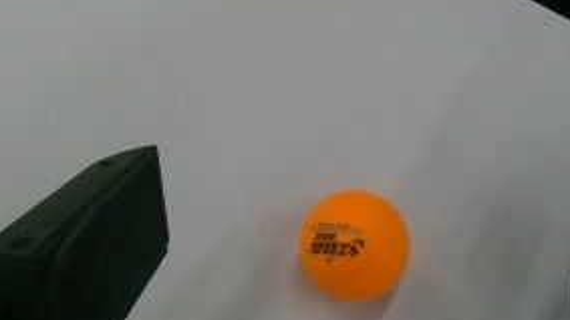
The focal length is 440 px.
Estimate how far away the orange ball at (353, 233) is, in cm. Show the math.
Real span ≈ 3.7 cm
Opposite edges: (353, 192), (353, 300)
Apparent span = 300 − 192 = 108 px
Depth = focal length × real span / apparent span = 440 × 3.7 / 108 = 15.1 cm
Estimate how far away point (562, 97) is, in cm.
25.9
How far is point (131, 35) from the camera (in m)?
0.217
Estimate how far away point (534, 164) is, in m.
0.227
